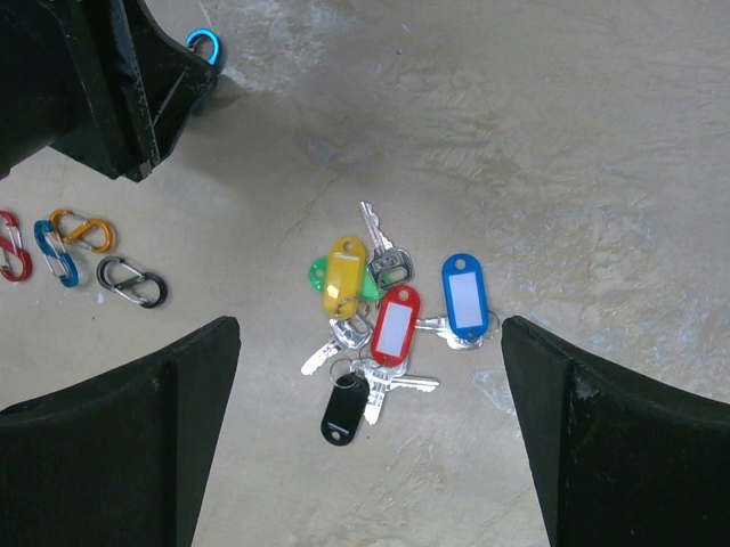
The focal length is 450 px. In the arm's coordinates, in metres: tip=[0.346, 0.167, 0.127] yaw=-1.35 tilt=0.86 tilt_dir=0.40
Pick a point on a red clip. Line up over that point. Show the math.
Red clip: at (11, 247)
Going straight down, the gripper lands at: (412, 297)
Offset right in the picture ~ -0.284 m
Offset up in the picture ~ 0.032 m
Picture right, in the arm's axes = (cos(yaw), sin(yaw)) = (cos(-1.35), sin(-1.35)) = (0.219, -0.976)
Picture up, in the arm's axes = (-sin(yaw), cos(yaw)) = (0.976, 0.219)
Move = offset right * picture right + offset up * picture up = -0.284 * (0.219, -0.976) + 0.032 * (0.976, 0.219) = (-0.031, 0.284) m
New position = tip + move = (0.346, 0.167) + (-0.031, 0.284) = (0.315, 0.451) m
Distance to move = sqrt((-0.031)**2 + 0.284**2) = 0.286 m
Lined up before moving (within 0.02 m)? 0.286 >= 0.02, so no
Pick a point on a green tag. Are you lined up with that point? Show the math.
Green tag: at (371, 293)
Going straight down, the gripper lands at: (412, 297)
Offset right in the picture ~ -0.024 m
Offset up in the picture ~ 0.001 m
Picture right, in the arm's axes = (cos(yaw), sin(yaw)) = (cos(-1.35), sin(-1.35)) = (0.219, -0.976)
Picture up, in the arm's axes = (-sin(yaw), cos(yaw)) = (0.976, 0.219)
Move = offset right * picture right + offset up * picture up = -0.024 * (0.219, -0.976) + 0.001 * (0.976, 0.219) = (-0.004, 0.024) m
New position = tip + move = (0.346, 0.167) + (-0.004, 0.024) = (0.342, 0.191) m
Distance to move = sqrt((-0.004)**2 + 0.024**2) = 0.024 m
Lined up (within 0.02 m)? 0.024 >= 0.02, so no
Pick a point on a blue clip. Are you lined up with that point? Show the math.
Blue clip: at (43, 233)
Going straight down, the gripper lands at: (412, 297)
Offset right in the picture ~ -0.252 m
Offset up in the picture ~ 0.041 m
Picture right, in the arm's axes = (cos(yaw), sin(yaw)) = (cos(-1.35), sin(-1.35)) = (0.219, -0.976)
Picture up, in the arm's axes = (-sin(yaw), cos(yaw)) = (0.976, 0.219)
Move = offset right * picture right + offset up * picture up = -0.252 * (0.219, -0.976) + 0.041 * (0.976, 0.219) = (-0.015, 0.255) m
New position = tip + move = (0.346, 0.167) + (-0.015, 0.255) = (0.331, 0.422) m
Distance to move = sqrt((-0.015)**2 + 0.255**2) = 0.255 m
Lined up (within 0.02 m)? 0.255 >= 0.02, so no
